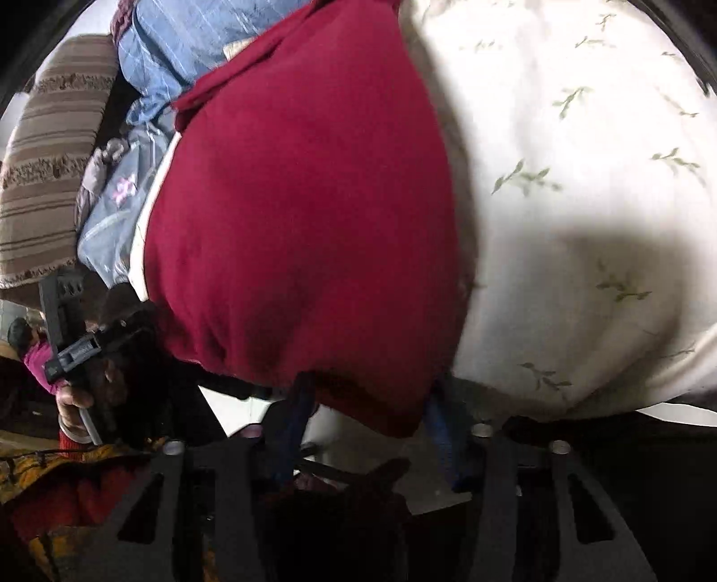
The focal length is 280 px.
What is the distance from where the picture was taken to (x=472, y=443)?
0.07 m

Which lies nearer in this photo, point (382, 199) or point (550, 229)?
point (550, 229)

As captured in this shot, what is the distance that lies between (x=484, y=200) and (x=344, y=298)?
0.200ft

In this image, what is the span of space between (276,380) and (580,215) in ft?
0.50

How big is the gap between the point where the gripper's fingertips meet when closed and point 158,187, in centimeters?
40.6

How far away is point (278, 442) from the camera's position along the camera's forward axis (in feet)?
0.24

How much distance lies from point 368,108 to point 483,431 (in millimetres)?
124

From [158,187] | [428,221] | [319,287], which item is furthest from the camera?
[158,187]

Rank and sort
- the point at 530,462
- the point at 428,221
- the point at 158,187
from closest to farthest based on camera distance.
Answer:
the point at 530,462 → the point at 428,221 → the point at 158,187

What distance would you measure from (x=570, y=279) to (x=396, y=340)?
6.2 cm

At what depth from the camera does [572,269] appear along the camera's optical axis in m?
0.06

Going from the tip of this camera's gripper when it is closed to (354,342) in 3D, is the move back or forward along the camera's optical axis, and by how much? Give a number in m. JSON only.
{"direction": "back", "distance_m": 0.024}

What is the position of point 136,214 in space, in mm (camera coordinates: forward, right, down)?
(345, -402, -162)

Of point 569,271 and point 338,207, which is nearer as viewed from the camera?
point 569,271

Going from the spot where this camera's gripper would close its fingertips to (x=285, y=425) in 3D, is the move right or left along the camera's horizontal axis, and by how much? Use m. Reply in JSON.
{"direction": "left", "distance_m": 0.026}

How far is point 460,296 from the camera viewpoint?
0.292ft

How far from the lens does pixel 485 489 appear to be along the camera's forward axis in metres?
0.05

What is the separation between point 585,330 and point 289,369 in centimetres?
12.5

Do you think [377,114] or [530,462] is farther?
[377,114]

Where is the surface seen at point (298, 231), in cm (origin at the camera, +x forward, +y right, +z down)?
(10.7, -2.6, -3.0)

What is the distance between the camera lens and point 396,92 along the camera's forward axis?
0.08 meters

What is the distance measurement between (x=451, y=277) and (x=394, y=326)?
2.6cm

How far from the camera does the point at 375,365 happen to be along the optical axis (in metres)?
0.10

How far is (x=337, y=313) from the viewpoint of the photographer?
0.11 m

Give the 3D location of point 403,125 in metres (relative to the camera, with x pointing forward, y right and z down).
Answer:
(0.083, 0.014, -0.065)

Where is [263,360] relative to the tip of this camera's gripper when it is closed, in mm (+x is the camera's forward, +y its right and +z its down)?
(7, -53, -9)

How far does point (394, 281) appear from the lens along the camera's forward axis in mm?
92
